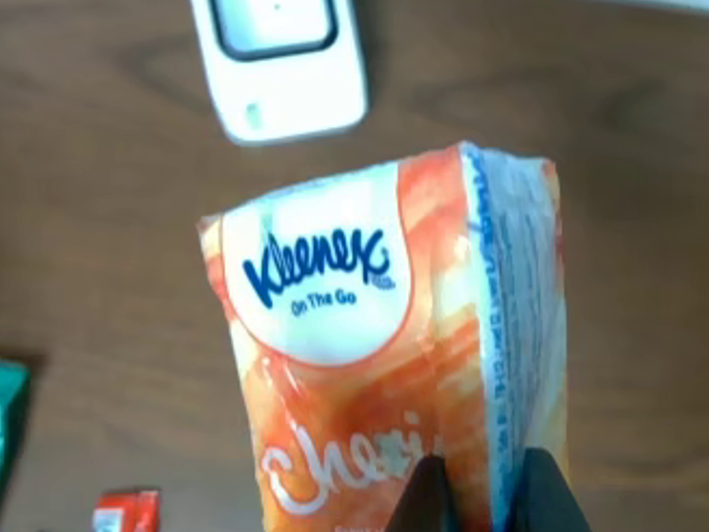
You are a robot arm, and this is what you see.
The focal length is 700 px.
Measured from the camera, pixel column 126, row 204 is 0.47 m away.
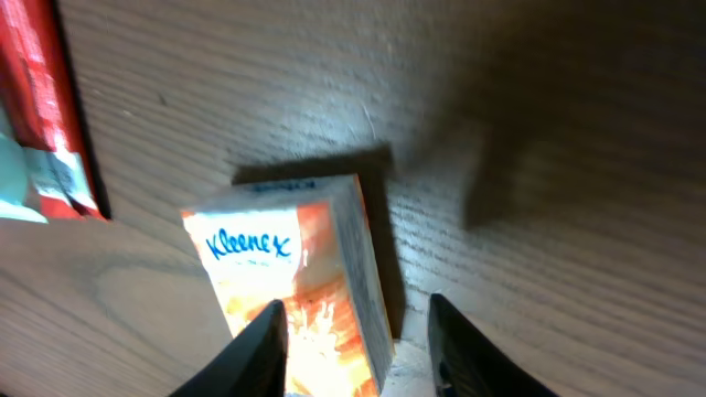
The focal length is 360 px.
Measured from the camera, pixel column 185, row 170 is 0.13 m away.
